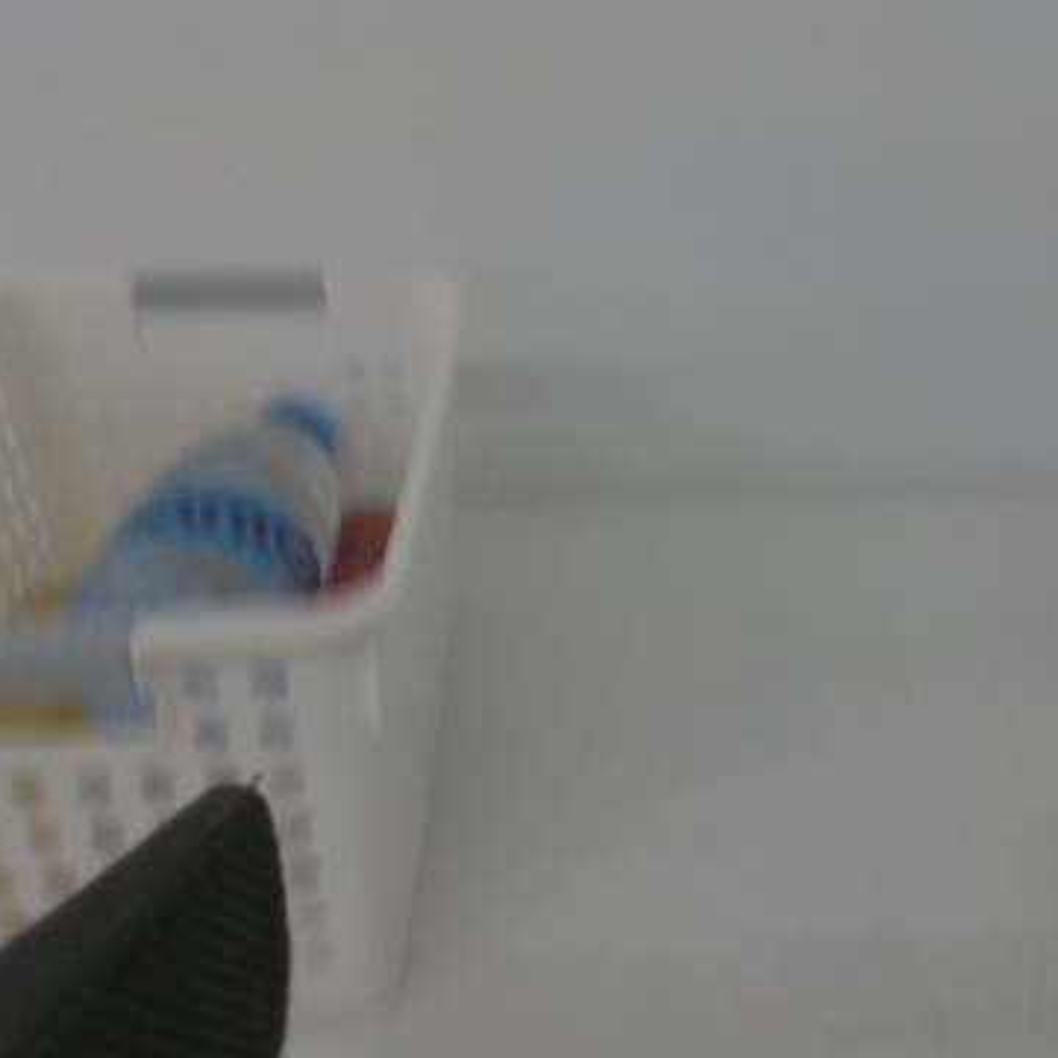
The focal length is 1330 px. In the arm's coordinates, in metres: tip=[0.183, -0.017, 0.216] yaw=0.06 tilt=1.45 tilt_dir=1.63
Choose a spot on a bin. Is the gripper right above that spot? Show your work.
Bin: pixel (148, 794)
Where the gripper would land: below the image
Offset right in the image ≈ -0.122 m
Offset up in the image ≈ 0.163 m
Image right, in the arm's axes = (cos(yaw), sin(yaw)) = (cos(0.06), sin(0.06)) = (0.998, 0.060)
Image up, in the arm's axes = (-sin(yaw), cos(yaw)) = (-0.060, 0.998)
Move = offset right * image right + offset up * image up = -0.122 * (0.998, 0.060) + 0.163 * (-0.060, 0.998) = (-0.132, 0.155) m
Goal = tip + move = (0.183, -0.017) + (-0.132, 0.155) = (0.051, 0.138) m
Distance to move = sqrt((-0.132)^2 + 0.155^2) = 0.204 m
Lined up (within 0.02 m)? 0.204 >= 0.02, so no
